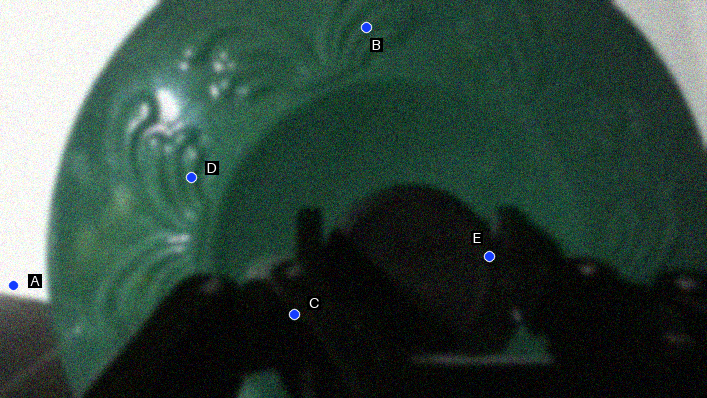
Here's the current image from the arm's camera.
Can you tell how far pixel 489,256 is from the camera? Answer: approximately 163 millimeters
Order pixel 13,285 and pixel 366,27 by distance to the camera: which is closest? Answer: pixel 366,27
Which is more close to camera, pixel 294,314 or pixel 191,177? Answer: pixel 294,314
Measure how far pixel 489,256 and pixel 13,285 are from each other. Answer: approximately 302 millimeters
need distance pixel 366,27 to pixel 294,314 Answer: approximately 104 millimeters
